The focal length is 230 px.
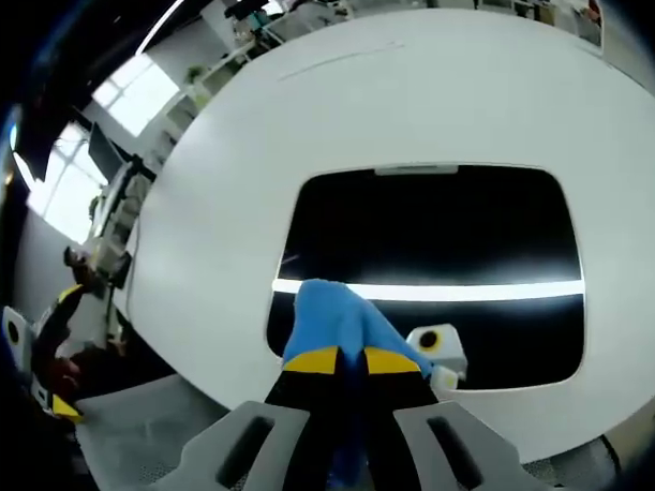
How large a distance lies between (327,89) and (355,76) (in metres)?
0.05

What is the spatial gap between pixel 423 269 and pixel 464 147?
121 millimetres

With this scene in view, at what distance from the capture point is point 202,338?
198 mm

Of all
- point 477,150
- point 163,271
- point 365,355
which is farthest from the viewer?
point 163,271

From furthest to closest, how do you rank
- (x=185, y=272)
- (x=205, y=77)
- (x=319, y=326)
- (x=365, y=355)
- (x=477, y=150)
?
(x=205, y=77) → (x=185, y=272) → (x=477, y=150) → (x=319, y=326) → (x=365, y=355)

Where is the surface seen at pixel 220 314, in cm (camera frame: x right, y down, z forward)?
(-10.6, 6.7, 19.8)

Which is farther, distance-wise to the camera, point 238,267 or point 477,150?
point 238,267

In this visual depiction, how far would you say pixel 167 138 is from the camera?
3.57 meters

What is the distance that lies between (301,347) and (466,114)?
25.8 centimetres

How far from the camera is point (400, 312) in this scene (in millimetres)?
131

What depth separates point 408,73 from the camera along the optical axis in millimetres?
242

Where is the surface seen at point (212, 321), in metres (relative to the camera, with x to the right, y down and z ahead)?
(-0.117, 0.076, 0.199)

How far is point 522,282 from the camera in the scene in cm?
10.1

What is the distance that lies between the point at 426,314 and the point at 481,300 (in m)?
0.04

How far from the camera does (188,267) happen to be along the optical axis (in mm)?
256

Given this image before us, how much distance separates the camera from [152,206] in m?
0.46

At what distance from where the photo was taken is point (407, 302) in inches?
5.15

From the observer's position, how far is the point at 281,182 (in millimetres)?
236

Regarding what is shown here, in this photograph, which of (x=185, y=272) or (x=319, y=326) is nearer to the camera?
(x=319, y=326)

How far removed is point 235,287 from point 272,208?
0.09 m

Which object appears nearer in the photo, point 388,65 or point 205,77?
point 388,65

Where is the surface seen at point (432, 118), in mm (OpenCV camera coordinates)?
(106, -132, 188)

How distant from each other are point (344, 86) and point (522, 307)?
353 millimetres
